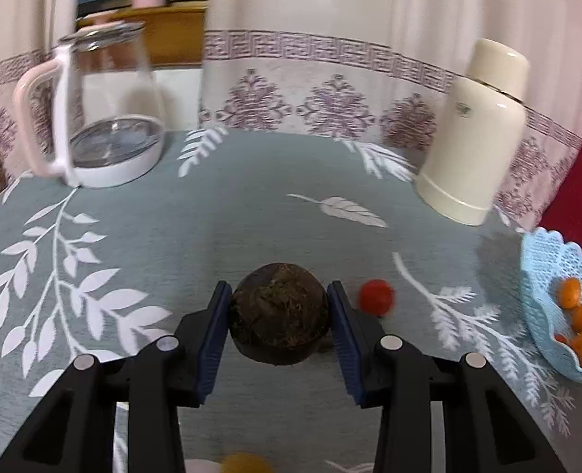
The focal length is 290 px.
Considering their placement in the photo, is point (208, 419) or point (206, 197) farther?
point (206, 197)

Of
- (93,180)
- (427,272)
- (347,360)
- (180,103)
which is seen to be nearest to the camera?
(347,360)

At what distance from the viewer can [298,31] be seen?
0.394 m

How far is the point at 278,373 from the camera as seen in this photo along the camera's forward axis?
0.168 meters

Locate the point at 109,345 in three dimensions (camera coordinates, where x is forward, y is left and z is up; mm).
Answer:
(155, 119, -75)

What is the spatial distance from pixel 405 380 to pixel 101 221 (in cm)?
28.3

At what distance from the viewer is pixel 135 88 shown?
39.7 cm

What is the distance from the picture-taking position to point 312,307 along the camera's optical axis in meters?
0.107

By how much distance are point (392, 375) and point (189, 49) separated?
21.24 inches

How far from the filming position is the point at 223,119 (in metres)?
0.439

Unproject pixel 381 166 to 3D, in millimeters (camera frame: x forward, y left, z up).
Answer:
(423, -142, 108)

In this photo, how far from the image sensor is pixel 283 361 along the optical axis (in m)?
0.106

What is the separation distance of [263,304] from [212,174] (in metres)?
0.261

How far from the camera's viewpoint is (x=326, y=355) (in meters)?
0.184

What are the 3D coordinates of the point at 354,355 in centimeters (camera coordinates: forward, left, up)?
(8.0, -1.9, -3.6)

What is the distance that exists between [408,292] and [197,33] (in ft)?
1.656

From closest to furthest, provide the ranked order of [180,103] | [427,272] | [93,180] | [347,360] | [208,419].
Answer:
[347,360]
[208,419]
[427,272]
[93,180]
[180,103]

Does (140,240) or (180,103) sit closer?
(140,240)

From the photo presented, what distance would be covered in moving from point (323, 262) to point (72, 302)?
0.210m

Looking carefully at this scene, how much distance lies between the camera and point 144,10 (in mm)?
339

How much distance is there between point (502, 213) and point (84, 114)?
0.728m

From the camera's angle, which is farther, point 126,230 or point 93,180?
point 93,180

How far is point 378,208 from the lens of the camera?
0.327 m
